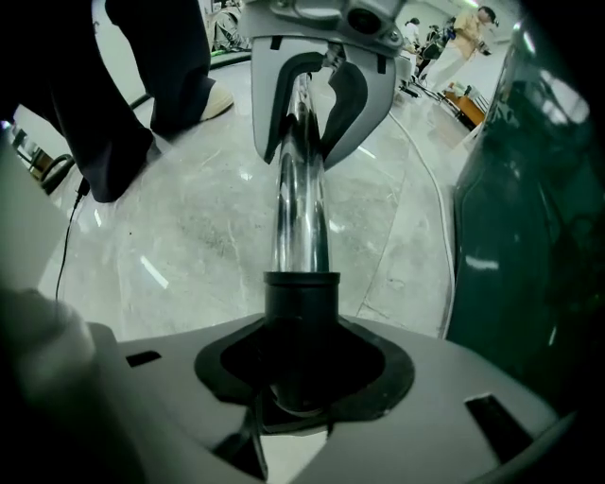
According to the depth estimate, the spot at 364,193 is twenty centimetres from the camera.
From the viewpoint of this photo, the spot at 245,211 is seventeen centimetres away.
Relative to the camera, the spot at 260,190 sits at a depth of eighteen centimetres.
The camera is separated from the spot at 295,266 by eight centimetres.
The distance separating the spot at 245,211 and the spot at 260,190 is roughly four centimetres.
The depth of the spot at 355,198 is twenty centimetres.
